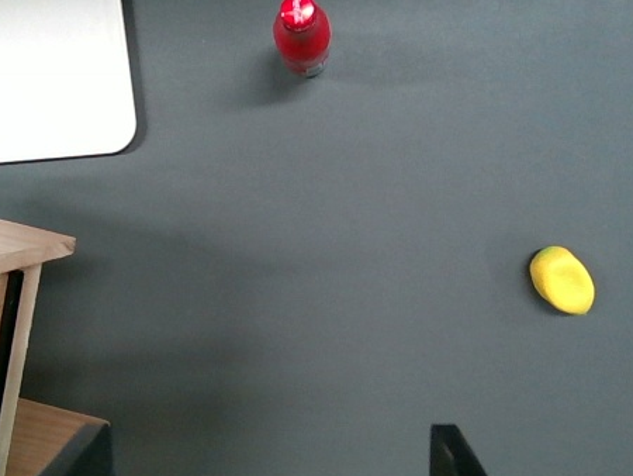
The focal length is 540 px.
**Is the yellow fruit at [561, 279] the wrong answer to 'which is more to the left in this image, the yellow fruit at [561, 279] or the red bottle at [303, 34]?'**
Yes.

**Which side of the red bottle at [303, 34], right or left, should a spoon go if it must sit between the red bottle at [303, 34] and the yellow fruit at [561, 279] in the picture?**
Right.

